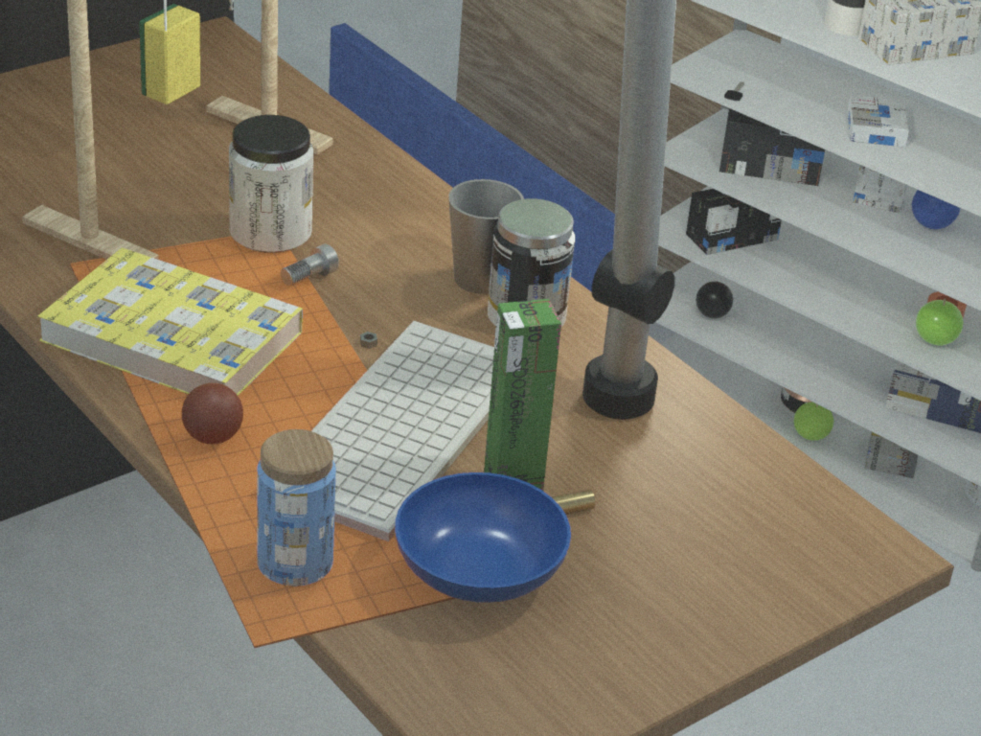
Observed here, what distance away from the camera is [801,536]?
1.829m

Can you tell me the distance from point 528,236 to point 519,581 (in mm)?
393

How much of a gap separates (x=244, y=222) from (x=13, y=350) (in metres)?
0.659

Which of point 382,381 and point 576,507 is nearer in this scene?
point 576,507

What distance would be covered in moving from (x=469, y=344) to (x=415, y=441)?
0.165 meters

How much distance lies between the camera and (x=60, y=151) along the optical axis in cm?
228.6

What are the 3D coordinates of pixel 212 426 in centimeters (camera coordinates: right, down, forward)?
(-25.3, 5.4, 183.9)

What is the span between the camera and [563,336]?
2.059 meters

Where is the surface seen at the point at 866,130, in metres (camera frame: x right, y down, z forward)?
(0.506, -0.319, 2.723)

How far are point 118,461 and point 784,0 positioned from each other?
1.132 metres

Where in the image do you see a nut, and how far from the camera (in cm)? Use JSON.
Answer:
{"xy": [368, 340], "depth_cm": 201.5}

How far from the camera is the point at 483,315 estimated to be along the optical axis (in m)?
2.079

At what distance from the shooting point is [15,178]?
2.233 m

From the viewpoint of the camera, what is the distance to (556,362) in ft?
5.788

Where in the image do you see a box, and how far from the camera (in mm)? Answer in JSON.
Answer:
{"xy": [522, 390], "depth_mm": 1773}

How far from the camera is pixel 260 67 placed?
248.1 centimetres

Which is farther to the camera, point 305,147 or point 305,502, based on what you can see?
point 305,147

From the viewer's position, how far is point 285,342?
6.572ft

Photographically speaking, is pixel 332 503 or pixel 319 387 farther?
pixel 319 387
